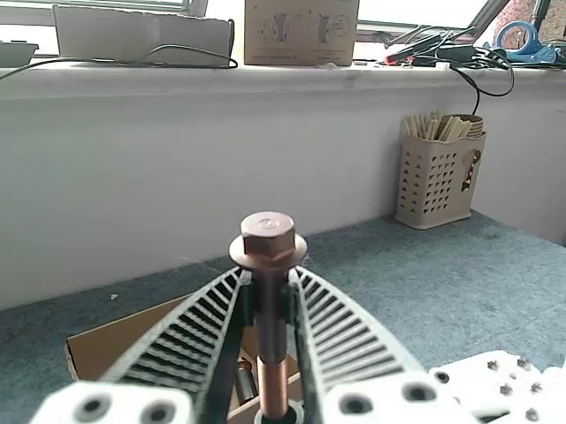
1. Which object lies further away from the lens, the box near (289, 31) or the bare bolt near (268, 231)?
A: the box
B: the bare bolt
A
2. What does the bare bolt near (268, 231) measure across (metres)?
0.015 metres
